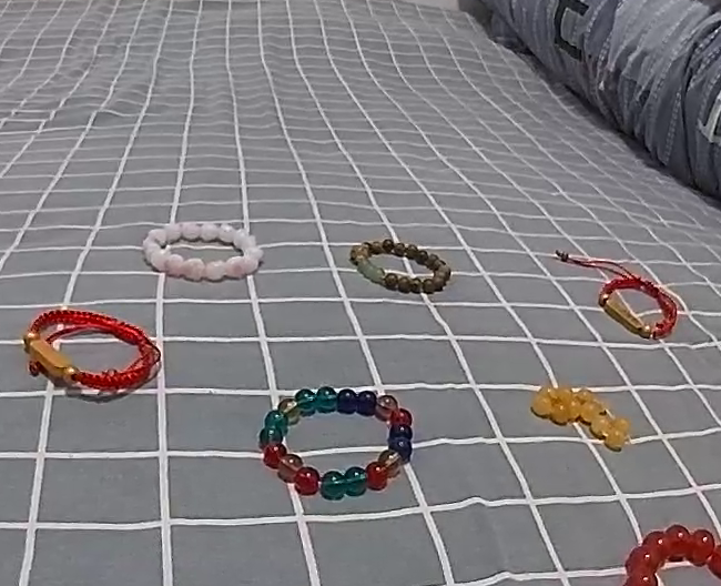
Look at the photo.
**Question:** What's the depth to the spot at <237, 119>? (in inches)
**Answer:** Approximately 27.6 inches.

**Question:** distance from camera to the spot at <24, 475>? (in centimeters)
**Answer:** Approximately 23.3 centimeters.

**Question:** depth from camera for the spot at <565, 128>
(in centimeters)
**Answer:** Approximately 88.7 centimeters.

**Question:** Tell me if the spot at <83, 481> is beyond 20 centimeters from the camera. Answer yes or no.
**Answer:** Yes.

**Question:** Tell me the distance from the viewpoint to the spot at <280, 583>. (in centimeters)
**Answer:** Approximately 21.2 centimeters.

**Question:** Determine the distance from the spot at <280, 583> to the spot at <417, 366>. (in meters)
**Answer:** Approximately 0.145 meters.

